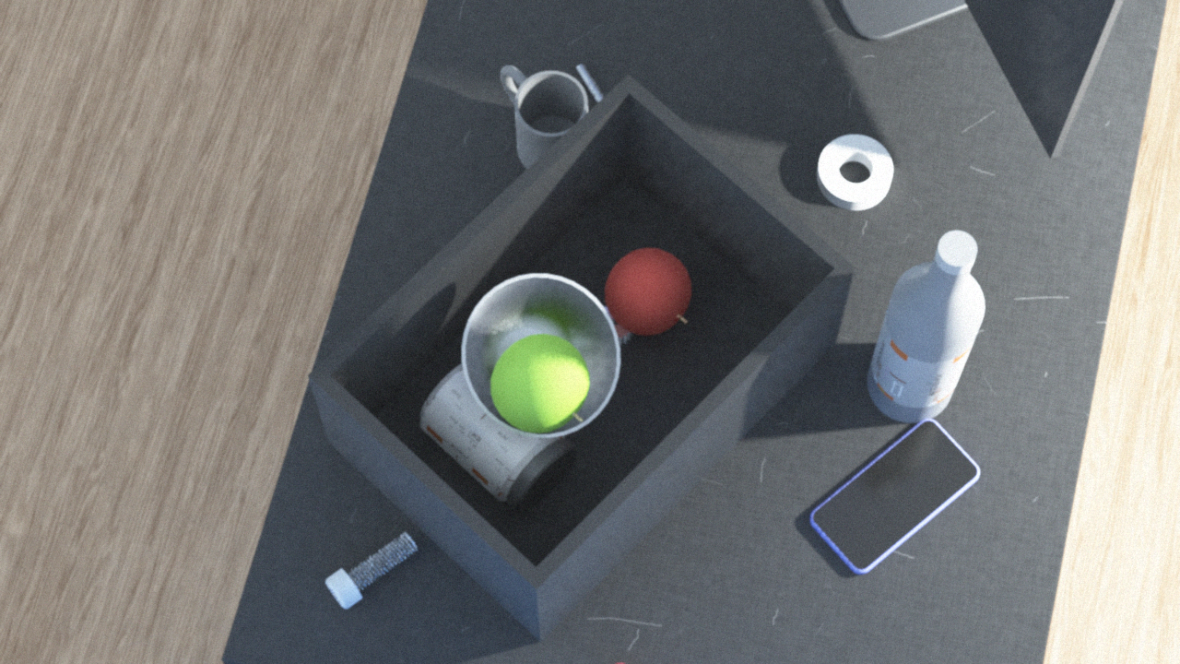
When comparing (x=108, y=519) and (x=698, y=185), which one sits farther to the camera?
(x=108, y=519)

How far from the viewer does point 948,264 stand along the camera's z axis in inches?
73.37

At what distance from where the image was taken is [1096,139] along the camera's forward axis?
2.234 m

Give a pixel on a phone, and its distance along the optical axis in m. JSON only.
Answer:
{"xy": [894, 496], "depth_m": 2.100}

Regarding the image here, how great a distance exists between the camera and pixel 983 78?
225.7 cm

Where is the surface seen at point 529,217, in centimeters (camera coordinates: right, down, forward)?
(-5.2, -9.9, 208.5)

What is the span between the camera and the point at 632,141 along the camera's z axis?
2.140 m

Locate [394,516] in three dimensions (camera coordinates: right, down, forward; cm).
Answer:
(-17.0, 16.1, 210.3)

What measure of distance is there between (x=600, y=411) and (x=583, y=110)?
30.4 centimetres

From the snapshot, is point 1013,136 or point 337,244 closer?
point 1013,136

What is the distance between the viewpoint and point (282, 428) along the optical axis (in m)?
2.828

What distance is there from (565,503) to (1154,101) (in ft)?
3.984

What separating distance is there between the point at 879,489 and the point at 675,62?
45.5 centimetres

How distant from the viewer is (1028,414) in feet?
7.009

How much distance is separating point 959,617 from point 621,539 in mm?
300

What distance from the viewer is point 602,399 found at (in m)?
2.042

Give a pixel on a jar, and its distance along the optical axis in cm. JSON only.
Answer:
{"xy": [494, 445], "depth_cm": 204.1}

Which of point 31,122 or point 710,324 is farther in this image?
point 31,122

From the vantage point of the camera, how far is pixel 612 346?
2.051m
